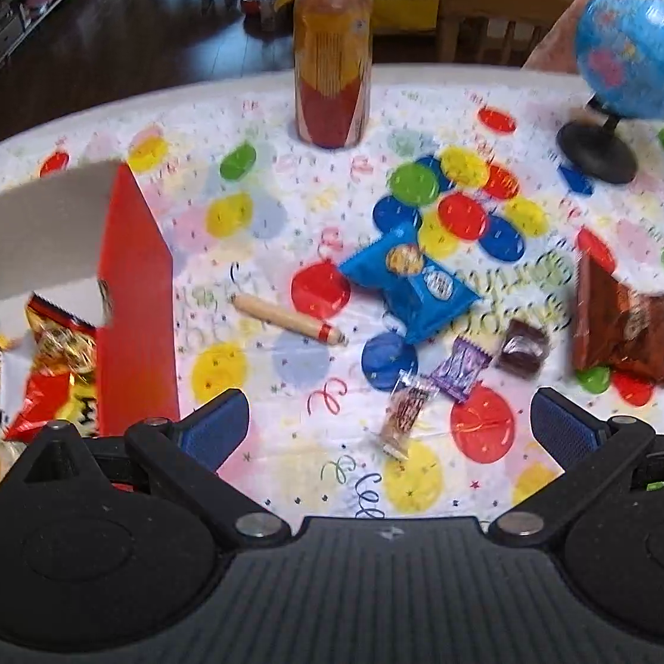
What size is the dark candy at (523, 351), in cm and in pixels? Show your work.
Physical size ≈ 3.5 cm
Edges: (515, 375), (533, 326)
Size in pixels = √((533 − 515)² + (375 − 326)²) = 52 px
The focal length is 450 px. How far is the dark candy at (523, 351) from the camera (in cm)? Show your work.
Distance from the camera = focal length × physical size ÷ size in pixels = 450 × 3.5 ÷ 52 = 30.3 cm
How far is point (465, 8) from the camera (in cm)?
66.8
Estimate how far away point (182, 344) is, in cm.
28.6
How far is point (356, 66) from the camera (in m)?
0.333
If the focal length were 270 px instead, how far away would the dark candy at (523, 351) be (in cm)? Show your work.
Distance from the camera = focal length × physical size ÷ size in pixels = 270 × 3.5 ÷ 52 = 18.2 cm
